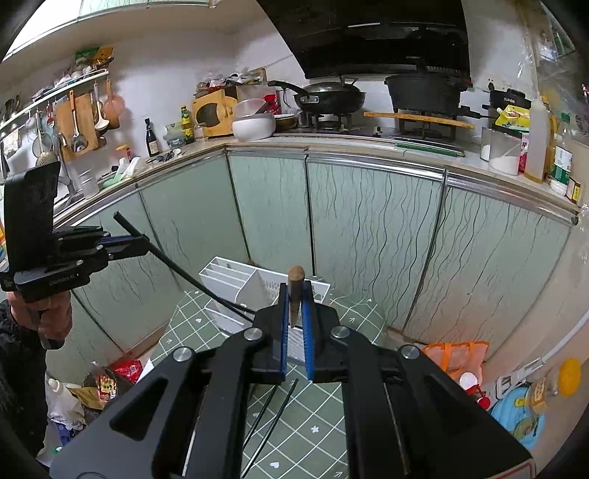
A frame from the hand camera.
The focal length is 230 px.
Between point (179, 137) and point (292, 50), which is nearer the lens?
point (292, 50)
I need to know if point (315, 86) is closer than 200 cm to the camera. True or false?
true
What's the range from the camera to point (175, 197)?
85.6 cm
Going by depth from the camera, is point (242, 184) the nearer one relative to point (124, 254)? True or false?
false
At what distance from the camera does point (128, 311) appear?
77.6 cm
need distance point (179, 137) to point (242, 184)
64.1 cm
